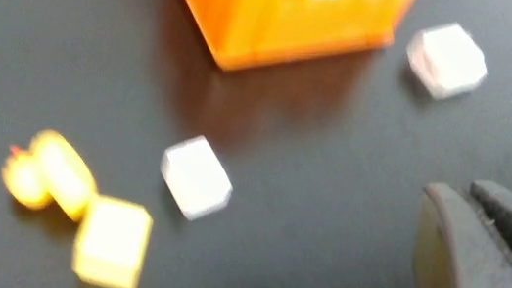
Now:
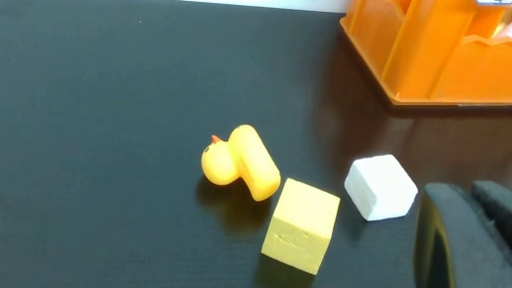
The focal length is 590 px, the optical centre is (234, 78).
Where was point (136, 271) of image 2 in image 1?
out of view
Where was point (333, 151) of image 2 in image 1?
[156, 129]
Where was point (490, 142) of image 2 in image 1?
[314, 92]
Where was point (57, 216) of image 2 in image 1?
out of view
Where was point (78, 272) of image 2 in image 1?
out of view
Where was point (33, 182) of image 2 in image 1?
out of view
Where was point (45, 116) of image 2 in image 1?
out of view
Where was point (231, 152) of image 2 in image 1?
[36, 165]
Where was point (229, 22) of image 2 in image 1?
out of view
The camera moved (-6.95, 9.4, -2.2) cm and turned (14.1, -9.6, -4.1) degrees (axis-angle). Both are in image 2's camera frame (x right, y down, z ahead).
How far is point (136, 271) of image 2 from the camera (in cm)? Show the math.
In image 1: out of view, so can't triangulate
Depth by eye ≈ 34.8 cm
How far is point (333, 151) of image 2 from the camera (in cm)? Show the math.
In image 1: (156, 129)
Lens distortion: small
Corrected for the turn = (156, 129) rotated by (-14.1, 9.6, 4.1) degrees = (245, 278)
Shift in y = 278 - 151 = 127 px
Pixels from centre = 278 - 78 = 200 px
Depth = (focal length · move down - pixels from centre · move ahead) / shift = (590 · 9.4 - 200 · (-2.2)) / 127 = (5546 - (-440)) / 127 = 5986 / 127 = 47.1 cm
